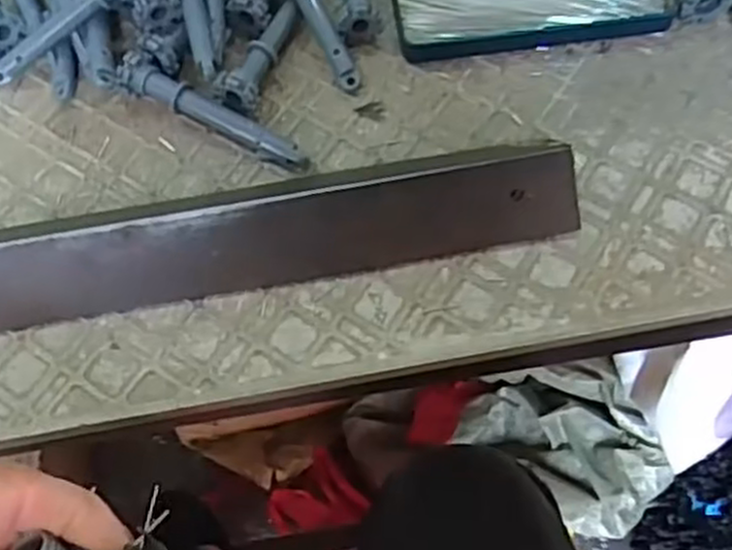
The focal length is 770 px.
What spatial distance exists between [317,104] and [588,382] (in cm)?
60.5

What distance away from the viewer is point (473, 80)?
360mm

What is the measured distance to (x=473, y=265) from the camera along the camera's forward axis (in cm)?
31.8

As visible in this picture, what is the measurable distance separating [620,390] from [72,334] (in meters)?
0.676

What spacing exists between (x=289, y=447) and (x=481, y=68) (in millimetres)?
747

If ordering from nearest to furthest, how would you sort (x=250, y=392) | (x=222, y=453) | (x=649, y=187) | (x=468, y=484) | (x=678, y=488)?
(x=250, y=392) < (x=649, y=187) < (x=468, y=484) < (x=678, y=488) < (x=222, y=453)

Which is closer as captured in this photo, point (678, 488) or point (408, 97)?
point (408, 97)

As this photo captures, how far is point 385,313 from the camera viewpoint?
1.014 ft

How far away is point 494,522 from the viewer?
1.727 ft

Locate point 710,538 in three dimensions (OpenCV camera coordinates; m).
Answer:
(0.344, 0.264, 0.797)

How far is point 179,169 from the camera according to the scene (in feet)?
1.117

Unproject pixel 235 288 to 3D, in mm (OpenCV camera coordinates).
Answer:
(-53, 6, 313)

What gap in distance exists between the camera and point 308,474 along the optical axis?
39.78 inches

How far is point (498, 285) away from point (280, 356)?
9.1 cm

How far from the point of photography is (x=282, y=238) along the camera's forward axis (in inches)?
12.17

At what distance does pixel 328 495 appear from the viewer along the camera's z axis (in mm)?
1005

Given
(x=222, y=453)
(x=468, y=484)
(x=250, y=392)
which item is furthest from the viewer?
(x=222, y=453)

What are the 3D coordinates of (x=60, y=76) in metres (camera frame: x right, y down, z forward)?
(-0.143, -0.093, 0.355)

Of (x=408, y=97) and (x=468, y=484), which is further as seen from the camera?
(x=468, y=484)

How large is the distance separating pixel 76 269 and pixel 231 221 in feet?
0.207

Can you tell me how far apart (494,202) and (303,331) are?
0.303 feet

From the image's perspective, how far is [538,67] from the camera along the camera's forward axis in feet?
1.184

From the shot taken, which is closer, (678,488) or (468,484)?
(468,484)
